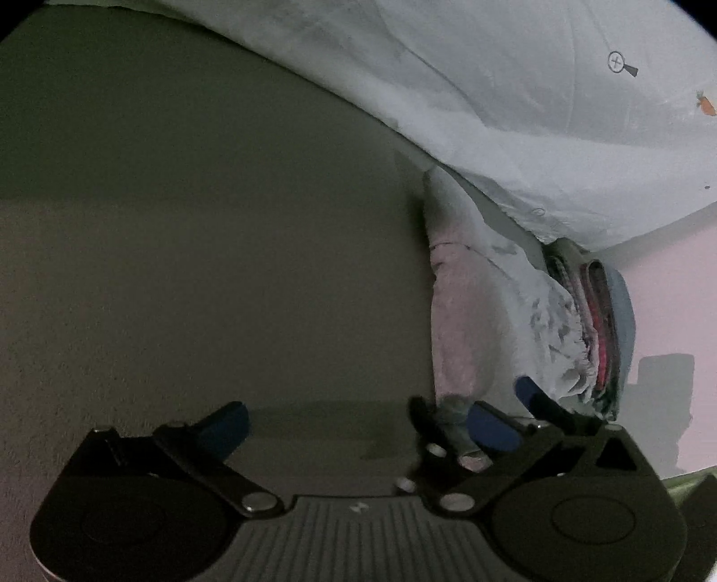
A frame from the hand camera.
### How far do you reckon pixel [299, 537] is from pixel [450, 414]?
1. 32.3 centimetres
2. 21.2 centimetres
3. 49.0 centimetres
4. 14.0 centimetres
2

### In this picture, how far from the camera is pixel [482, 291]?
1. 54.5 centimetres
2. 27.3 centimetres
2

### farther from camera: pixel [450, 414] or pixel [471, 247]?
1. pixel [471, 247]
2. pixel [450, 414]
1

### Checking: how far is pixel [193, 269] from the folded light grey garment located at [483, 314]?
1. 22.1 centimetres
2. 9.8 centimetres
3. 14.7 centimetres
1

